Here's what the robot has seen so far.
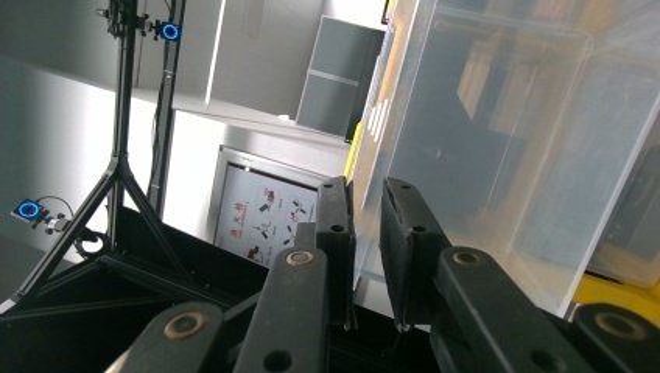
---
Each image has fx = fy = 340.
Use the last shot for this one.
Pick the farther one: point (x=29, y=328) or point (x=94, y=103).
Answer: Point (x=94, y=103)
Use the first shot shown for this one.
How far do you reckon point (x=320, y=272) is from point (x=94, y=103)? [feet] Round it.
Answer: 6ft
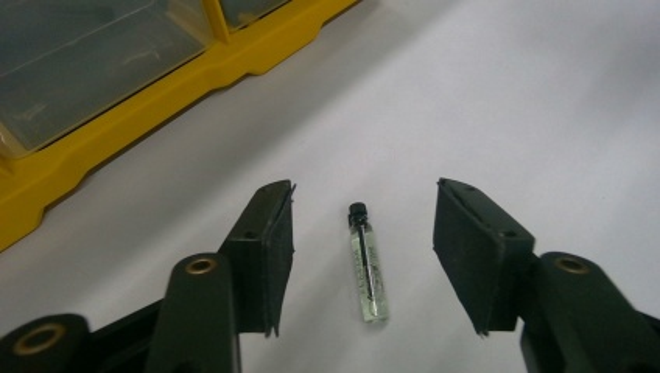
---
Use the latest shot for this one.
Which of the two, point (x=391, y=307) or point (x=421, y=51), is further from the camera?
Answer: Point (x=421, y=51)
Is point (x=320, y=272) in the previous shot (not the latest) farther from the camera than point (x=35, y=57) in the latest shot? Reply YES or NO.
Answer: NO
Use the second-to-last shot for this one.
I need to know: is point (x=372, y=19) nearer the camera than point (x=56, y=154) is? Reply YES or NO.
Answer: NO
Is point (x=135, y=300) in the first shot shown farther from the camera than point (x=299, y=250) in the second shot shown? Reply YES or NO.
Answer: YES
